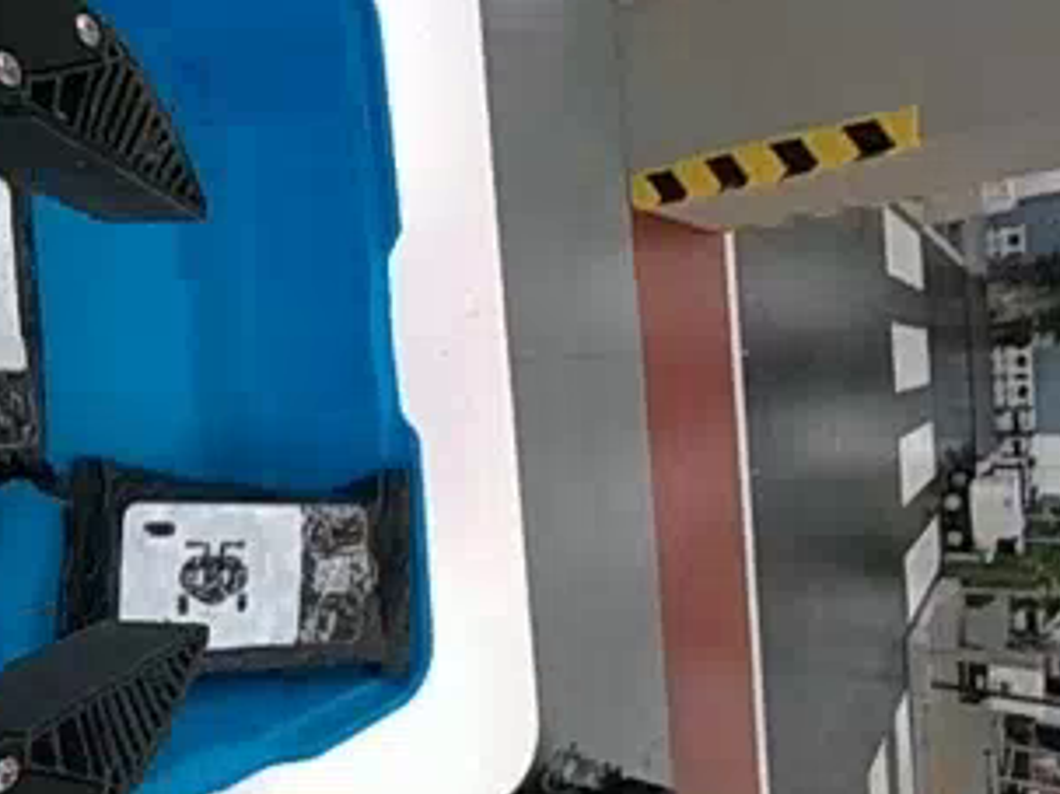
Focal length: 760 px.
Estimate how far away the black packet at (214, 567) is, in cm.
29.7
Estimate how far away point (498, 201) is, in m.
1.802
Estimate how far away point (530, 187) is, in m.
1.917
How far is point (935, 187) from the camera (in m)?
2.327
